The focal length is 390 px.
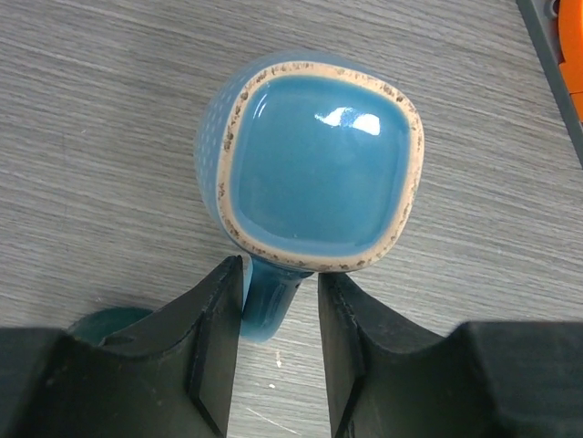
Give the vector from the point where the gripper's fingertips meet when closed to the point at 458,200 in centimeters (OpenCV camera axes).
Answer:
(9.3, -2.9, 5.9)

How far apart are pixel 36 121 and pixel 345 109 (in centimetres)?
16.3

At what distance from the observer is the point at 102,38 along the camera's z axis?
0.587 feet

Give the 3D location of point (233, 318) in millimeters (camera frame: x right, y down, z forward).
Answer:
(-19, 32, 126)

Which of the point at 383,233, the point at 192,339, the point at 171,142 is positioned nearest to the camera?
the point at 192,339

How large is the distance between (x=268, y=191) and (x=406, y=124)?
3.6 cm

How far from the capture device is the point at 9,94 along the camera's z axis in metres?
0.180

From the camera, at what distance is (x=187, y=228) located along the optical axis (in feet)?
0.654

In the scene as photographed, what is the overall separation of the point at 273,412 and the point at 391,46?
205mm

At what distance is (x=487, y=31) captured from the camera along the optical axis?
192 mm

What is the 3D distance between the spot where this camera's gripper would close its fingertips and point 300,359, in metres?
0.091

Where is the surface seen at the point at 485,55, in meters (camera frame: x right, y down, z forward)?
(0.095, -0.081, 0.194)

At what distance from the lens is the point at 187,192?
196mm

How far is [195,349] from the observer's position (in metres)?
0.077

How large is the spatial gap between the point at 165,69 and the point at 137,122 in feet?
0.093

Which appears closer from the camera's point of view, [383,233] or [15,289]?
[383,233]

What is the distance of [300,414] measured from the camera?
0.739 ft

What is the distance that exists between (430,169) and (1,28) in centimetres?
21.4

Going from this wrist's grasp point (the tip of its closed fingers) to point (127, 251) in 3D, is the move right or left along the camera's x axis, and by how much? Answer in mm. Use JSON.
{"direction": "left", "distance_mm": 79}

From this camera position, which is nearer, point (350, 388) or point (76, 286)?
point (350, 388)

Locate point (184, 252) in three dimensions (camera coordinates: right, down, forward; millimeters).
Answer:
(-55, 17, 201)

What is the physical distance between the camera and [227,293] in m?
0.113

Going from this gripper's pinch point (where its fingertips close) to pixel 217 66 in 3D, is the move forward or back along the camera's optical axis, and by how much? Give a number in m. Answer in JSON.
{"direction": "forward", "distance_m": 0.036}

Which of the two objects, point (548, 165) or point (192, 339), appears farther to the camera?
point (548, 165)

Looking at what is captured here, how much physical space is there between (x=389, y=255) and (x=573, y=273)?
0.108m

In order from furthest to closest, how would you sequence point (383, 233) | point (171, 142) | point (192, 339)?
point (171, 142)
point (383, 233)
point (192, 339)

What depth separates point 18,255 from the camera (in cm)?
19.4
